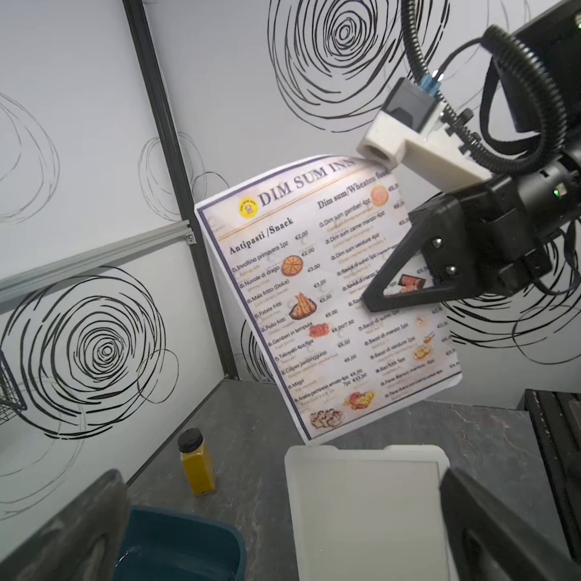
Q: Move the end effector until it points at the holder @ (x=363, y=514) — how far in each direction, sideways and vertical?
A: 88 millimetres to the right / 269 millimetres down.
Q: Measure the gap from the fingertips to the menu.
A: ~163 millimetres.
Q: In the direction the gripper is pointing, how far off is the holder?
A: ~149 millimetres.
